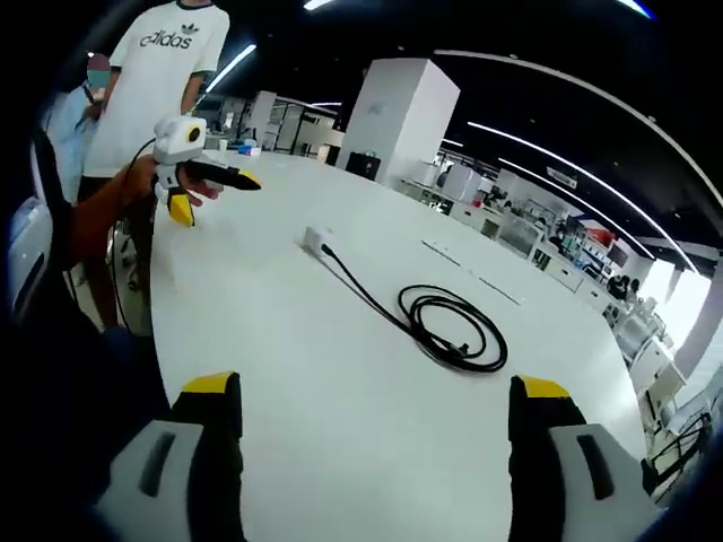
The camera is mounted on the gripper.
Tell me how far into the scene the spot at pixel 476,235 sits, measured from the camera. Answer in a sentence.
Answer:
The spot at pixel 476,235 sits 993 mm from the camera.
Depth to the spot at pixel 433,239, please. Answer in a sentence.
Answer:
Measured from the camera, the spot at pixel 433,239 is 669 mm away.
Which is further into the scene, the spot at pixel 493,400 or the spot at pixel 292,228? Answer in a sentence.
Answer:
When the spot at pixel 493,400 and the spot at pixel 292,228 are compared by camera distance, the farther is the spot at pixel 292,228.
